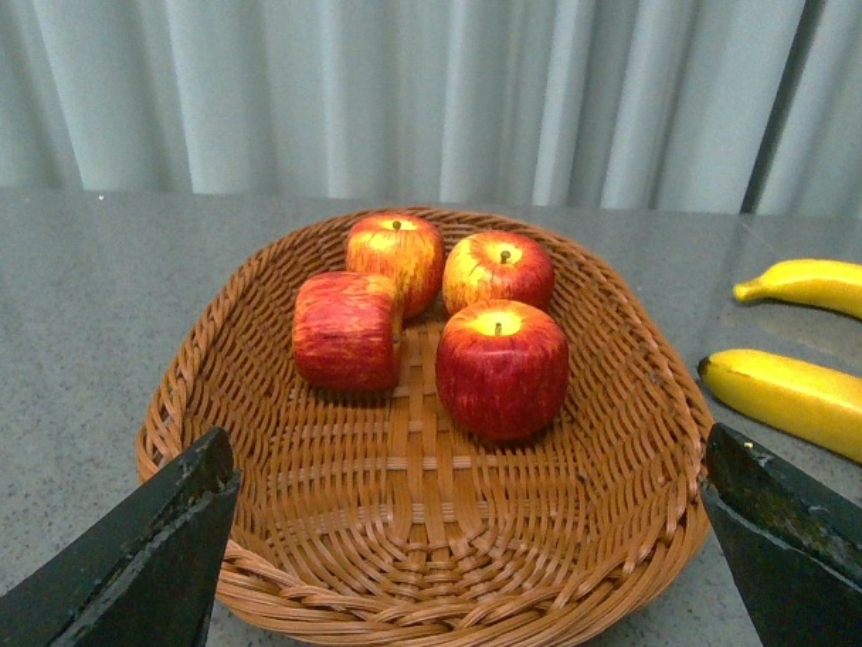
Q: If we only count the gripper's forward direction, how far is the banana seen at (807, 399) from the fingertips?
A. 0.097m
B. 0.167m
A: B
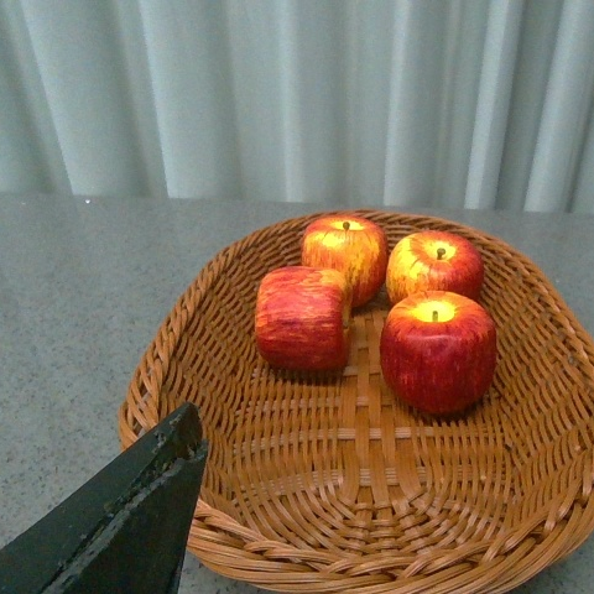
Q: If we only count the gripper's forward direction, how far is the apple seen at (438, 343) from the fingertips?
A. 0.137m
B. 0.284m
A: A
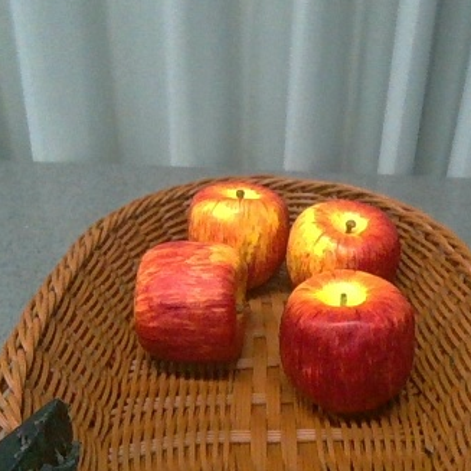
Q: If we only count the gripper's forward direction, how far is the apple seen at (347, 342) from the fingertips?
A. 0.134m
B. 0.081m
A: A
